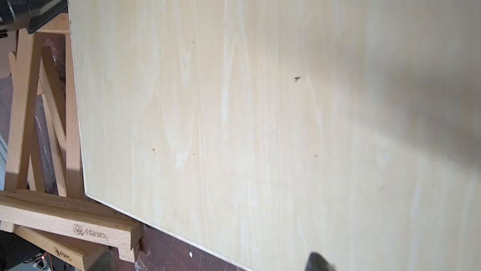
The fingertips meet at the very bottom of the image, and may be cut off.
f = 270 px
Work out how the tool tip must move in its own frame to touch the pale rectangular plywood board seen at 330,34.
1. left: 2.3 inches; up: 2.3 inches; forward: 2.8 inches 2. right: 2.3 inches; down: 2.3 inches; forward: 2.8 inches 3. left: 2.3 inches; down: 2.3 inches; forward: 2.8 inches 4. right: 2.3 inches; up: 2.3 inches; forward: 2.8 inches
4
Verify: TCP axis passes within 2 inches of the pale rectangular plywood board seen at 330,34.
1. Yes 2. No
2
